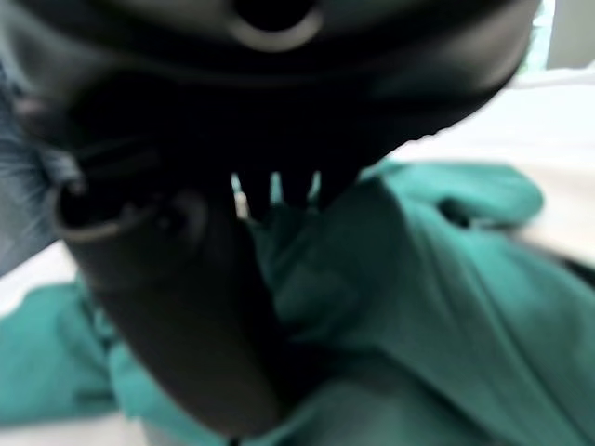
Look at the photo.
Q1. Give the depth of the spot at (416,420) relative to the camera. Answer in m. Digits only.
A1. 0.083

Q2. How much is the distance from the spot at (480,430) to the spot at (33,329) (m)? Digits only.
A2. 0.204

Q3. Find the distance between the spot at (480,430) and the camera. Answer in m. Digits only.
A3. 0.082

Q4. From the camera, how far is the spot at (59,353) (m)? Digits only.
A4. 0.137

Q5. Determine the distance from the spot at (497,400) to the spot at (437,33). Answer in m. Digits only.
A5. 0.099

Q6. Say which is more distant from the camera: the spot at (376,197) or the spot at (437,33).
A6. spot at (376,197)

Q7. I'd like to know which is nearer the camera: the spot at (33,329) or the spot at (497,400).
A7. spot at (497,400)

